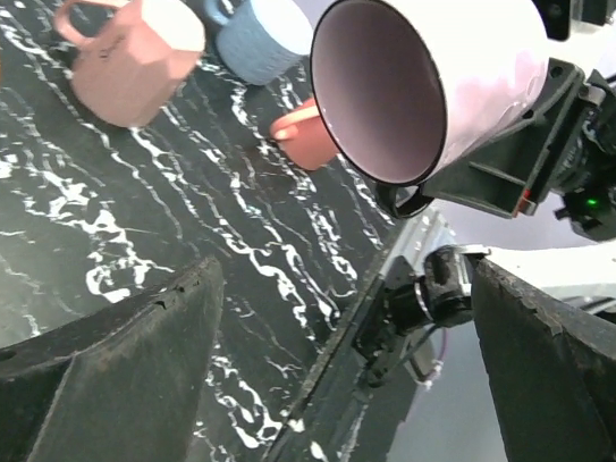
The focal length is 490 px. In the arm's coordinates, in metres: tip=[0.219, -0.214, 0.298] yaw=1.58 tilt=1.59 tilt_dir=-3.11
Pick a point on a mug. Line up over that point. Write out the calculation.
Mug: at (136, 60)
Going straight down, the gripper lands at: (0, 444)
Gap right in the image ≈ -0.044 m (as if seen from straight overhead; perspective puts the point's pixel right of the landing spot)
Gap up in the image ≈ 0.273 m
Image right, in the arm's axes = (cos(yaw), sin(yaw)) = (cos(1.58), sin(1.58)) = (-0.009, 1.000)
Image up, in the arm's axes = (-sin(yaw), cos(yaw)) = (-1.000, -0.009)
Move = gap right * image right + gap up * image up = -0.044 * (-0.009, 1.000) + 0.273 * (-1.000, -0.009) = (-0.273, -0.046) m
Goal = tip + move = (0.219, -0.214) + (-0.273, -0.046) = (-0.054, -0.260) m
Distance to move = sqrt((-0.273)^2 + (-0.046)^2) = 0.277 m
Lined up to begin with (within 0.02 m)? 0.277 >= 0.02, so no
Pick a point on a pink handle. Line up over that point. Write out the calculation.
Pink handle: at (69, 32)
Going straight down, the gripper lands at: (0, 444)
Gap right in the image ≈ -0.094 m (as if seen from straight overhead; perspective puts the point's pixel right of the landing spot)
Gap up in the image ≈ 0.327 m
Image right, in the arm's axes = (cos(yaw), sin(yaw)) = (cos(1.58), sin(1.58)) = (-0.009, 1.000)
Image up, in the arm's axes = (-sin(yaw), cos(yaw)) = (-1.000, -0.009)
Move = gap right * image right + gap up * image up = -0.094 * (-0.009, 1.000) + 0.327 * (-1.000, -0.009) = (-0.326, -0.097) m
Goal = tip + move = (0.219, -0.214) + (-0.326, -0.097) = (-0.107, -0.311) m
Distance to move = sqrt((-0.326)^2 + (-0.097)^2) = 0.340 m
Lined up to begin with (within 0.02 m)? 0.340 >= 0.02, so no
